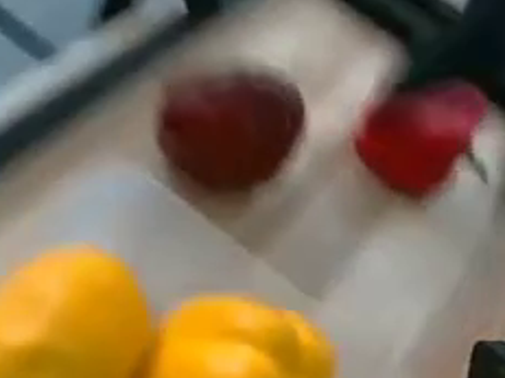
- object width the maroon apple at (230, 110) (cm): 8.2
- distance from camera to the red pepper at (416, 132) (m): 0.447
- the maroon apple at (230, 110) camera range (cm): 39.8
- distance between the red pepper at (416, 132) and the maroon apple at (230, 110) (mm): 133
